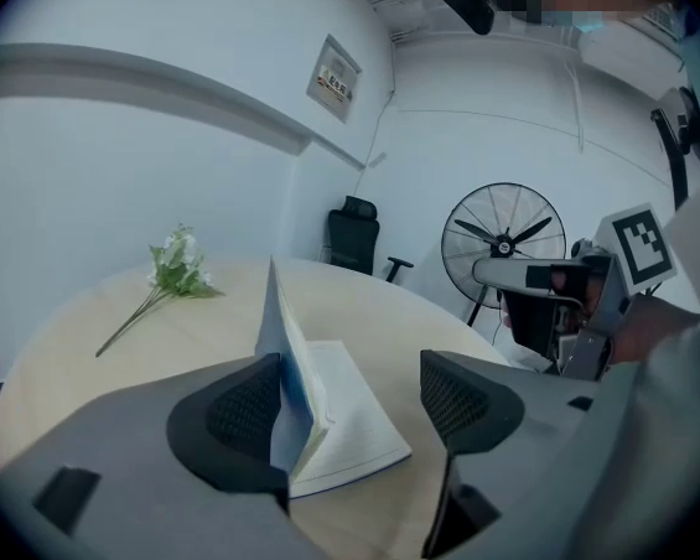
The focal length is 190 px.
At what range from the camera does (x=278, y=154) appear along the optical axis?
102.1cm

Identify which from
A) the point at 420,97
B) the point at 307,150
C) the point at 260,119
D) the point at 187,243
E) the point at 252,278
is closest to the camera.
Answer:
the point at 187,243

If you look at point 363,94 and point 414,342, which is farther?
point 363,94

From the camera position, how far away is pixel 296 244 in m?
1.370

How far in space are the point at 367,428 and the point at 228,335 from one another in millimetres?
253

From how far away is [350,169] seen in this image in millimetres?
1490

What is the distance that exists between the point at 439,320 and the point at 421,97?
2032mm

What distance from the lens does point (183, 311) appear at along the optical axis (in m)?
0.292

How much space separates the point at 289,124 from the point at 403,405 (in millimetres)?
1404

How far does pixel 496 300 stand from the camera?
1.079 m

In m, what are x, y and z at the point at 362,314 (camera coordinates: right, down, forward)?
(0.032, 0.089, 0.485)

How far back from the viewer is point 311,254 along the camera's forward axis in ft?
5.086

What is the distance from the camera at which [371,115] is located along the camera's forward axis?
1342 mm

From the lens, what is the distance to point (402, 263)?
4.965 feet

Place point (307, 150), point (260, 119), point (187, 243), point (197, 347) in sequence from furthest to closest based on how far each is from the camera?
point (307, 150)
point (260, 119)
point (187, 243)
point (197, 347)

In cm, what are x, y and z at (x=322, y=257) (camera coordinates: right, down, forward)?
(-24.8, -20.6, 166.9)

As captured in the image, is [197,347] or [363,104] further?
[363,104]

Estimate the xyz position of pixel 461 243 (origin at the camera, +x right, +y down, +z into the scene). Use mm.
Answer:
(747, -235, 1122)

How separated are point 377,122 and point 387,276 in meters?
1.540

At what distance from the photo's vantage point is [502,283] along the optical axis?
0.147 m

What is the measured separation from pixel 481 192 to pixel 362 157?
3.515ft

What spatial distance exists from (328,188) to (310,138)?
421mm

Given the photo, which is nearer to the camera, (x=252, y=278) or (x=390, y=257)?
(x=252, y=278)
